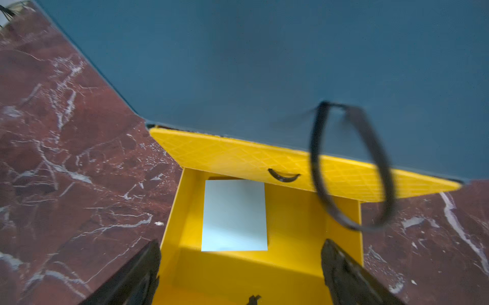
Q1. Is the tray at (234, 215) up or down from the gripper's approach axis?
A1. It's down in the gripper's frame.

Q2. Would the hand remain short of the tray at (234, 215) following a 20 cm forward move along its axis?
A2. Nope

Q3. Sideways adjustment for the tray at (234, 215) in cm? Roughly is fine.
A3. It comes to 1 cm left.

